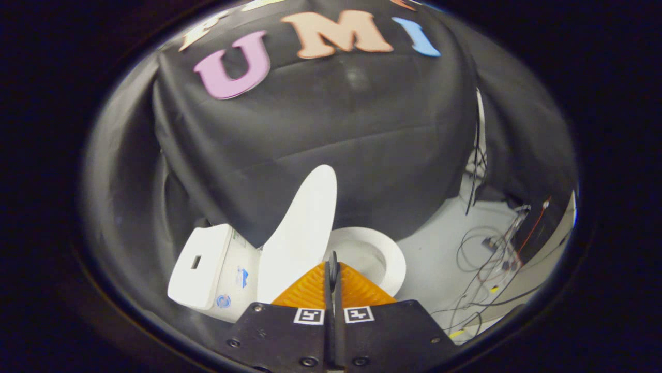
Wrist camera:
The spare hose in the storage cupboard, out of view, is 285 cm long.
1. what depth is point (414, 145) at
57 centimetres.
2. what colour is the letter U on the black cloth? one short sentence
The letter U is light purple.
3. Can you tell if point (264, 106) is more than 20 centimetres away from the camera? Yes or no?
Yes.
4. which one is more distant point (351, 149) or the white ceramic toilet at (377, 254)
Point (351, 149).
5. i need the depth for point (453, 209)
80 centimetres.
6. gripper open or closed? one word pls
Closed
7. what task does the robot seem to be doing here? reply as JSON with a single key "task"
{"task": "working at a toilet with its lid raised, possibly cleaning it or handling the lid"}
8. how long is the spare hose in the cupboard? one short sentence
The spare hose is 285 cm long.
